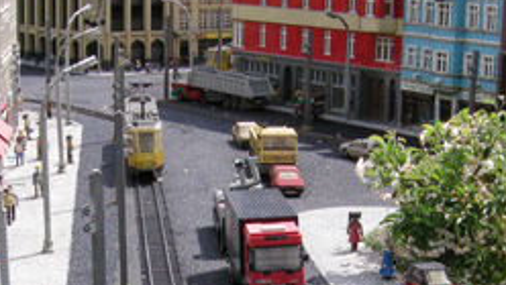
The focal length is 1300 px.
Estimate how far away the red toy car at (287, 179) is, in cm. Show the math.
Edges: (269, 181), (304, 181)
True size ≈ 11.5 cm
Size in the image = 304 - 269 = 35 px
Depth = focal length × true size / size in the image = 1300 × 11.5 / 35 = 427.1 cm
